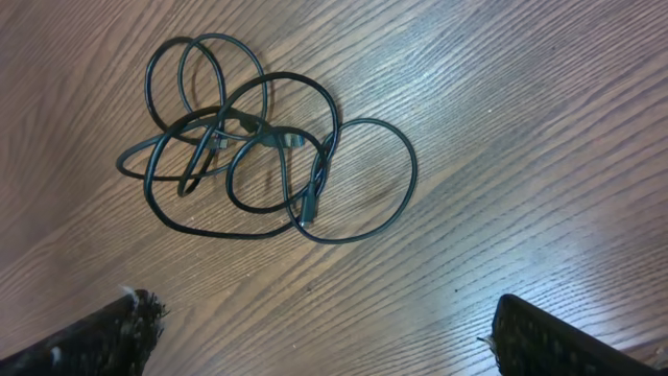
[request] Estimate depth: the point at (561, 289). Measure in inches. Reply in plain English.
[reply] 10.1 in from the camera.
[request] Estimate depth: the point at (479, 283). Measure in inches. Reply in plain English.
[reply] 10.8 in from the camera.
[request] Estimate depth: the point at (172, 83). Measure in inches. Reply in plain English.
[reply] 12.7 in from the camera.
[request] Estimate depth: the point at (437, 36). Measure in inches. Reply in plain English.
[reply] 9.9 in from the camera.
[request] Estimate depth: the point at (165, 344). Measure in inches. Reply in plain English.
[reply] 15.0 in from the camera.
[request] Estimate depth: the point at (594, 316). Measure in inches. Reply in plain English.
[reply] 10.0 in from the camera.
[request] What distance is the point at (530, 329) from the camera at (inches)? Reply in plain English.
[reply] Maybe 3.1 in.
